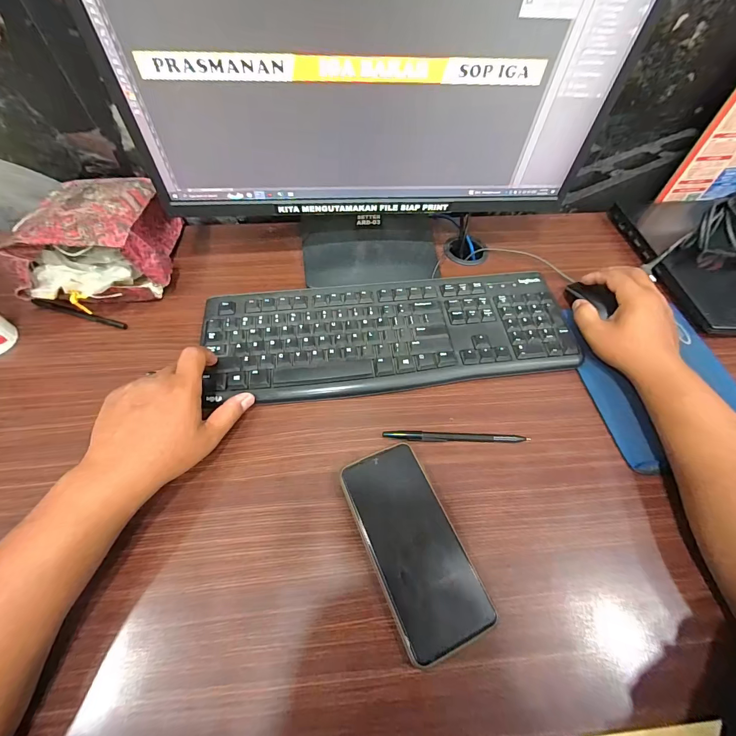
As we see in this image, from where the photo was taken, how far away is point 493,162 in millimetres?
598

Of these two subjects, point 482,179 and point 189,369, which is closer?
point 189,369

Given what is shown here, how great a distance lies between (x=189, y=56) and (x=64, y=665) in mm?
514

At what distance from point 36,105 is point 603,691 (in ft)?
2.661

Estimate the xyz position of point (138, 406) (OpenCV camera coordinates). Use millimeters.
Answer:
(-192, 33, 293)

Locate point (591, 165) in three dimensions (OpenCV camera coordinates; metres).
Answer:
(0.349, -0.316, 0.546)

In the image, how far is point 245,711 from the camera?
25.8 centimetres

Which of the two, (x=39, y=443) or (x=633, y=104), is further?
(x=633, y=104)

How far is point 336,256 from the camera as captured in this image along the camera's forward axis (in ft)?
1.620

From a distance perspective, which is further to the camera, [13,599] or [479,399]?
[479,399]

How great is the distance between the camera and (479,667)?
0.271 m

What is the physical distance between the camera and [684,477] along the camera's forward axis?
1.065ft

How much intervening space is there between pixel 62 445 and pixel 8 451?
0.046m

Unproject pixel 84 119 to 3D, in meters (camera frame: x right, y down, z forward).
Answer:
(-0.348, -0.305, 0.428)

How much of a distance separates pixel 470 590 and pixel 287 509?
0.173 m

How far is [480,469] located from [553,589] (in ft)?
0.368

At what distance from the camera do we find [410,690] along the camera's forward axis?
26.1cm

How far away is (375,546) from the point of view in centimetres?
30.3

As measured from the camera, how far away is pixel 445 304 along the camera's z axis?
0.440 m

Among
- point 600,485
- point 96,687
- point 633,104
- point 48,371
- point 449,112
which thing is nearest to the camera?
point 96,687

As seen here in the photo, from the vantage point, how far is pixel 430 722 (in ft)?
0.830

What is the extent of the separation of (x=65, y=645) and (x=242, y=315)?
329 mm

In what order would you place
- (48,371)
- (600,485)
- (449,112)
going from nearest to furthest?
(600,485)
(48,371)
(449,112)
